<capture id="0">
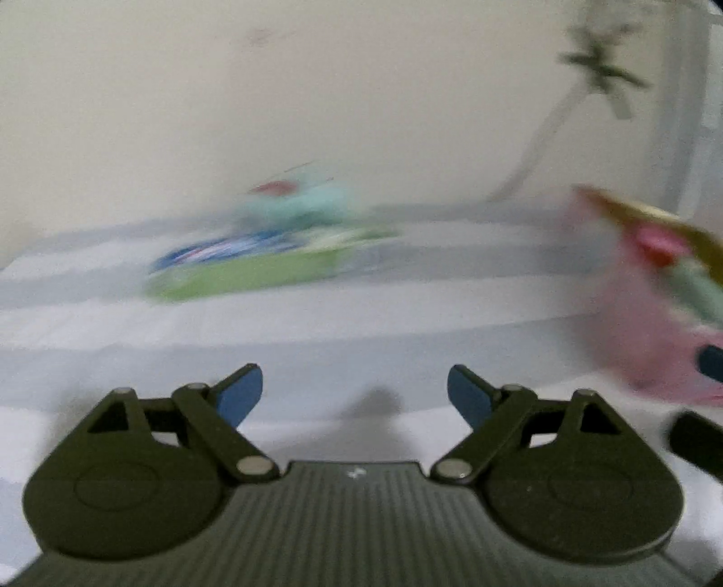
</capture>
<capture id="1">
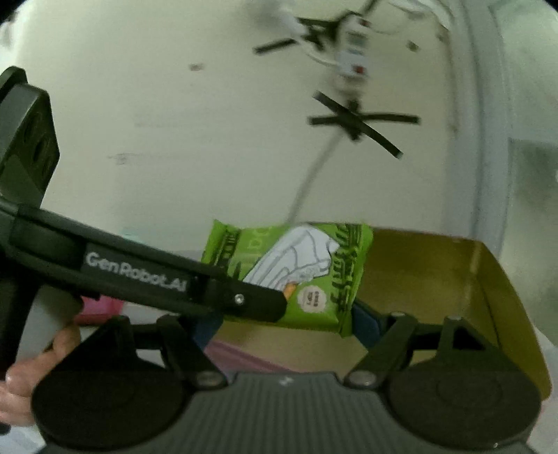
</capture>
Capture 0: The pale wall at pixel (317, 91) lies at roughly 323 millimetres from the camera.
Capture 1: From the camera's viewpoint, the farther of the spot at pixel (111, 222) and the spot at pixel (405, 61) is the spot at pixel (111, 222).
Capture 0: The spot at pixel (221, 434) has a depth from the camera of 71 millimetres.
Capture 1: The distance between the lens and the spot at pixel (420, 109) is 418 millimetres.
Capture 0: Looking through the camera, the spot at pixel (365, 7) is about 277 millimetres away.
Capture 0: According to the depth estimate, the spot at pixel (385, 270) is 304 millimetres from the camera.
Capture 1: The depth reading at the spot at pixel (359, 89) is 423 millimetres.
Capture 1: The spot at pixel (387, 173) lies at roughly 462 millimetres from the camera.
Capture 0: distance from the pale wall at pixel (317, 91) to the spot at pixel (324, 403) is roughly 322 millimetres
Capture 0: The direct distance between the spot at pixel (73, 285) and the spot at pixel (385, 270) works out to 357 millimetres.
